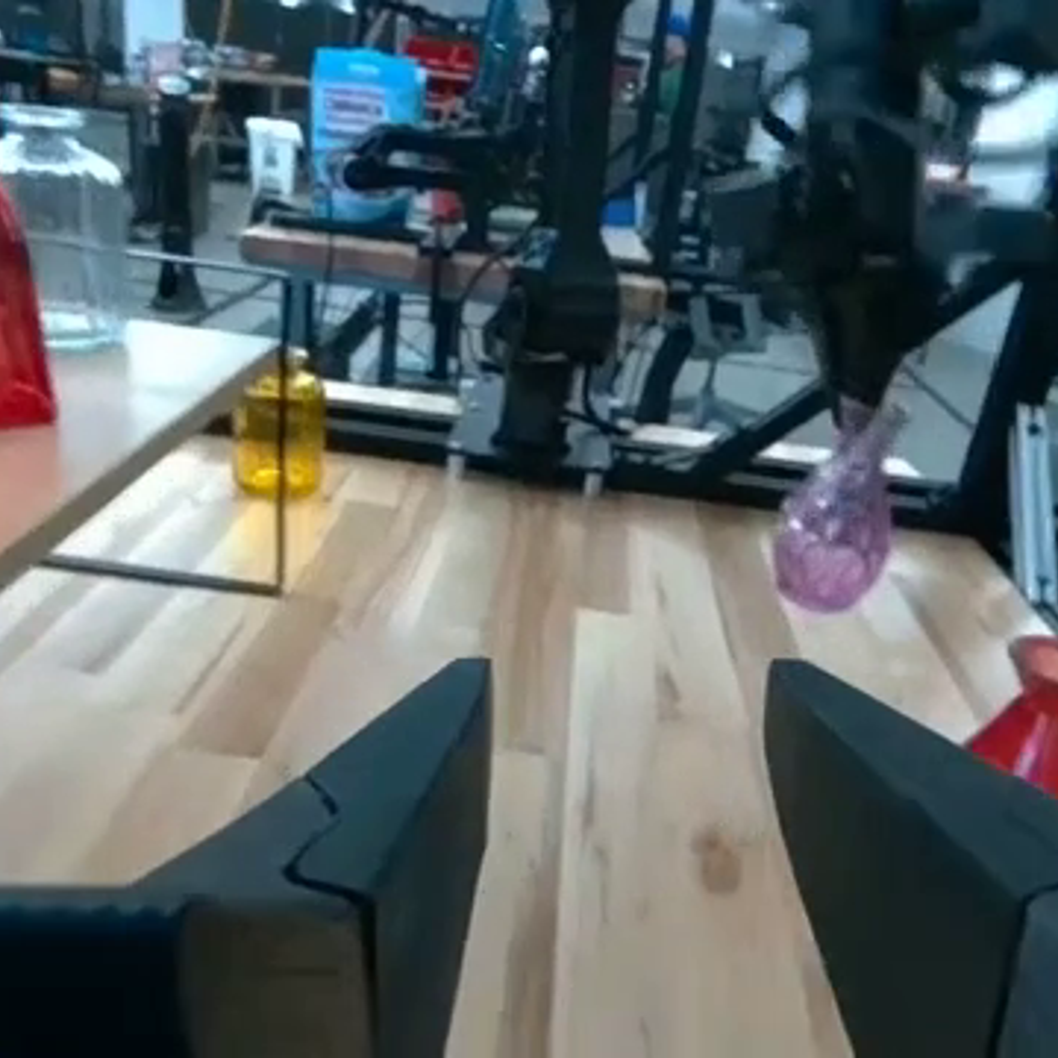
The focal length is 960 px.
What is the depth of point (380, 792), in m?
0.072
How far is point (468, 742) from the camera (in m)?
0.085
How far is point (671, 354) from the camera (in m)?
1.734
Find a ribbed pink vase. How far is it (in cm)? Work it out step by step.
Location: (833, 527)
Opposite edges: (823, 612), (849, 408)
Apparent size = sqrt((849 - 823)^2 + (612 - 408)^2) = 206 px
Actual size ≈ 10.8 cm
Depth = focal length * actual size / apparent size = 960 * 10.8 / 206 = 50.3 cm
